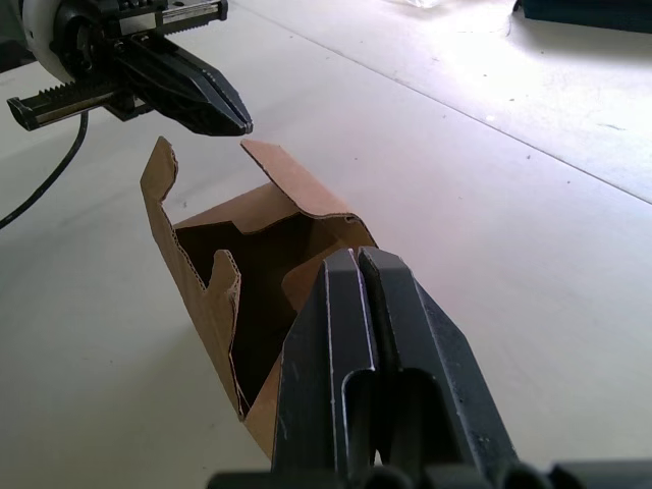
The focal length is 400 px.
* **the point at (616, 247) distance to camera:** 8.0 inches
* **the point at (584, 417) camera range:** 6.0 inches
* **camera range to the point at (623, 299):** 7.2 inches
